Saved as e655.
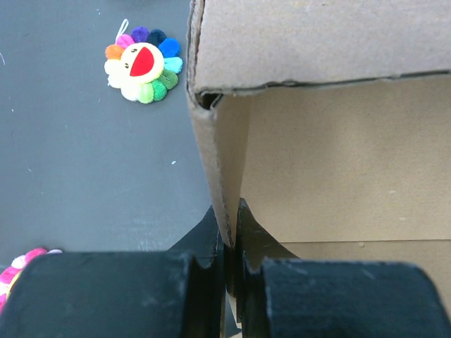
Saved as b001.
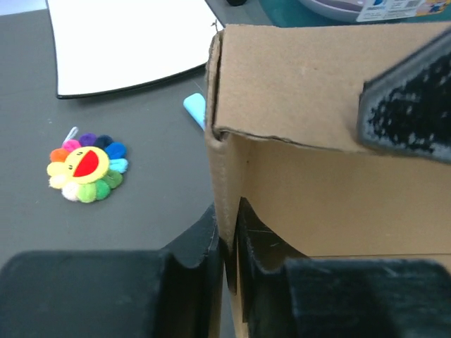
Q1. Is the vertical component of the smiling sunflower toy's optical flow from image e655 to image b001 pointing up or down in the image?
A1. down

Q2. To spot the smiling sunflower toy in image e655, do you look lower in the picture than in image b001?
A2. no

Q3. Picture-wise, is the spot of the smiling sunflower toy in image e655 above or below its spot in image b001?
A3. above

